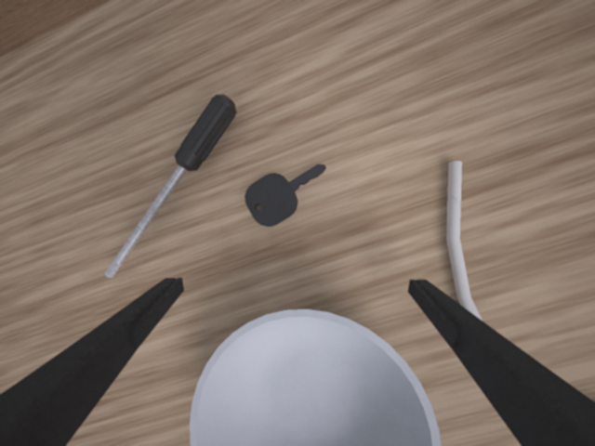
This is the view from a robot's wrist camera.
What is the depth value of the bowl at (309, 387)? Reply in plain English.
It's about 0.12 m away.

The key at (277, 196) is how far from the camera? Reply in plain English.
The depth is 0.13 m.

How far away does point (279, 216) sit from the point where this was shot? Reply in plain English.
Close to 0.13 m.

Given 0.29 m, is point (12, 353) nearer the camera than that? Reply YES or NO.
YES

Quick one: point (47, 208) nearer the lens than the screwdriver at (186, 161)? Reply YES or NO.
NO

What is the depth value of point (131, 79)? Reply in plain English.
About 0.15 m.

